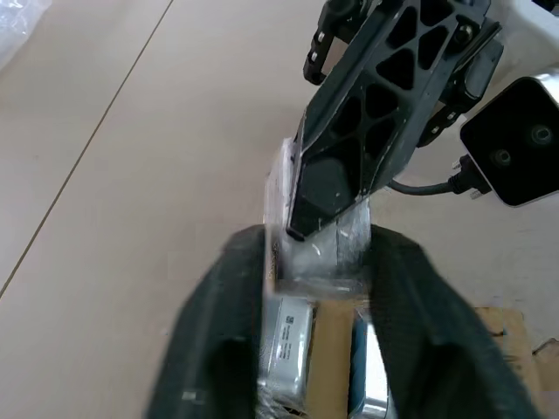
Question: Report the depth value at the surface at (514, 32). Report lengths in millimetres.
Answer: 118

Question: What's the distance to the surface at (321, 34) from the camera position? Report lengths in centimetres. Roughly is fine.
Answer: 13

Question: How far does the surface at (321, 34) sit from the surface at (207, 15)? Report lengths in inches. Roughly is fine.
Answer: 10

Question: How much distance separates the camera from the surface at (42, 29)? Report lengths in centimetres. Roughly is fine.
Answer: 28

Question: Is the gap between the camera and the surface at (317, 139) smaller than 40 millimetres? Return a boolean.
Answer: false

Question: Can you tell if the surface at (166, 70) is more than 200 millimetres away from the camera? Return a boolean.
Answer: true

